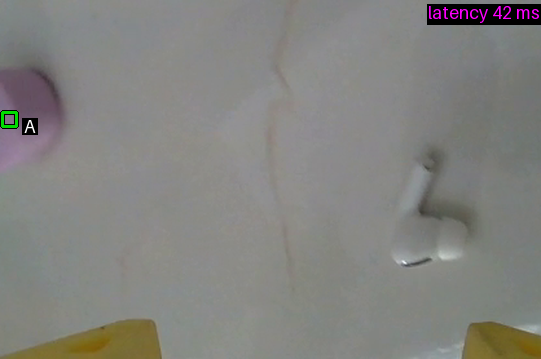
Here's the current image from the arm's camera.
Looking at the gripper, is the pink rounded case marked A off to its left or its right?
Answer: Left.
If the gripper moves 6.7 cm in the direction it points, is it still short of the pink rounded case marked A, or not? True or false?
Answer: True.
